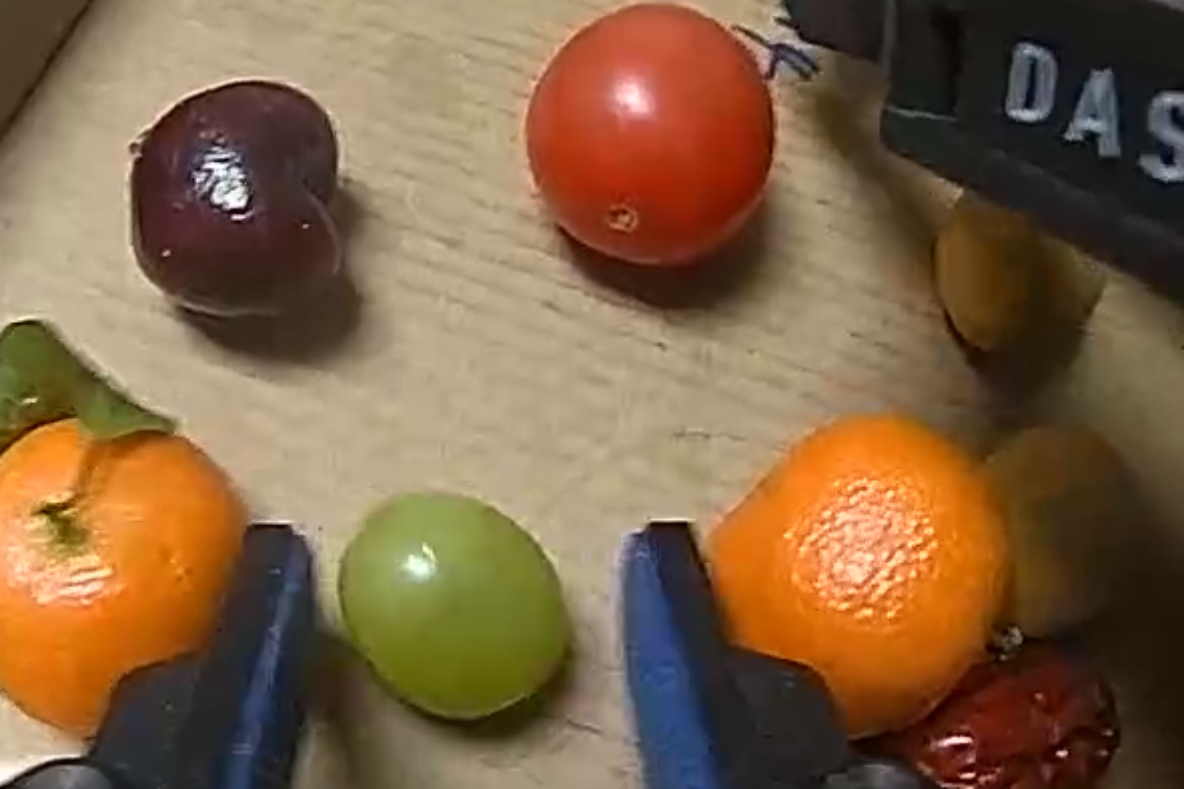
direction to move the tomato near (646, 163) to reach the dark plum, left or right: left
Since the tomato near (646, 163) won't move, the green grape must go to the right in the image to meet it.
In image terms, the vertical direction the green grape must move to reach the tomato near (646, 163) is up.
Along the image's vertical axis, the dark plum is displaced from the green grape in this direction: up.
